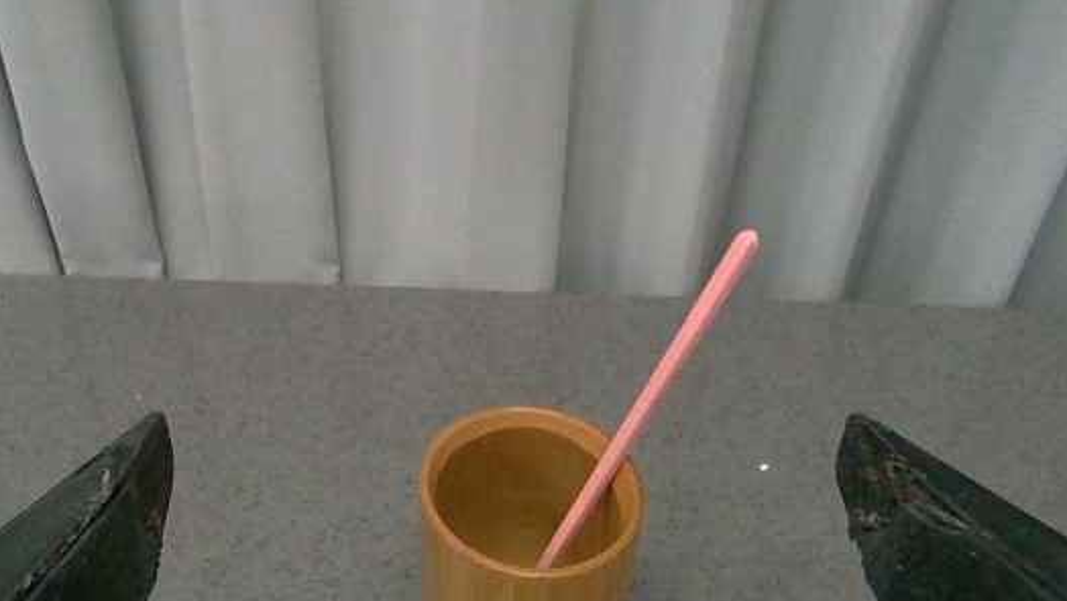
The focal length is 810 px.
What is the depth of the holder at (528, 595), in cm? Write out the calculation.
Actual size ≈ 7.4 cm
Edge pixels: (424, 568), (632, 568)
Apparent size = 632 − 424 = 208 px
Depth = focal length × actual size ÷ apparent size = 810 × 7.4 ÷ 208 = 28.8 cm
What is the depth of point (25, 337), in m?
0.575
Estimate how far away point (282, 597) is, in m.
0.398
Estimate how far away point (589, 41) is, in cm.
57.3
